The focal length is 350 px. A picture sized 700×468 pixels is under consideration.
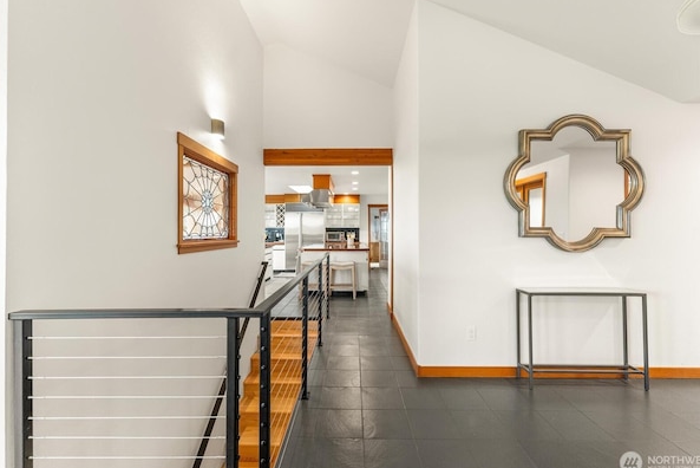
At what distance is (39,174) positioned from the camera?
1.35m

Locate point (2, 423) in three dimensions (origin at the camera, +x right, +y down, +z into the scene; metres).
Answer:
(-1.19, 0.65, 1.23)

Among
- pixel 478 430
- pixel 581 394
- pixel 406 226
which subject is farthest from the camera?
pixel 406 226

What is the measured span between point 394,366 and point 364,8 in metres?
3.26

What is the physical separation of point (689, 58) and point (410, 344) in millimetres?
3101

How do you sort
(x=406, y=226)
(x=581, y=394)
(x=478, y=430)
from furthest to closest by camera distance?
1. (x=406, y=226)
2. (x=581, y=394)
3. (x=478, y=430)

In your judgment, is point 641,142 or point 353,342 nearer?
point 641,142

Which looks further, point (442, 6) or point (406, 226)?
point (406, 226)

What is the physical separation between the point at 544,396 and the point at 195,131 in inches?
129

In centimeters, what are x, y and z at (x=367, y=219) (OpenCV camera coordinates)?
(58, -48, 1142)

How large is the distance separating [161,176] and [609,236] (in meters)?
3.41

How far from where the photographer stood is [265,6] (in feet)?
12.1

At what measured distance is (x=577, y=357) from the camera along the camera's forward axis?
2.95 m

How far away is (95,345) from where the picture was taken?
167cm

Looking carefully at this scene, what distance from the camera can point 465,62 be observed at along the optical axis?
2.91 metres

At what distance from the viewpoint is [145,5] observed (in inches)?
79.9

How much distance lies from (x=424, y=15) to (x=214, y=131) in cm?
200

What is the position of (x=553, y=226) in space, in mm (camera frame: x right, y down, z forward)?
(1675, -65, 2910)

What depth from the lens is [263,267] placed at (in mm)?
4515

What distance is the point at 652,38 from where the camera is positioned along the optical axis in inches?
97.7

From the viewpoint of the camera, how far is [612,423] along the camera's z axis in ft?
7.35

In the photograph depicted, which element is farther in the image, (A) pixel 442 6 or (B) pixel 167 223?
(A) pixel 442 6

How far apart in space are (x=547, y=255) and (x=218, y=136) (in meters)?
2.96
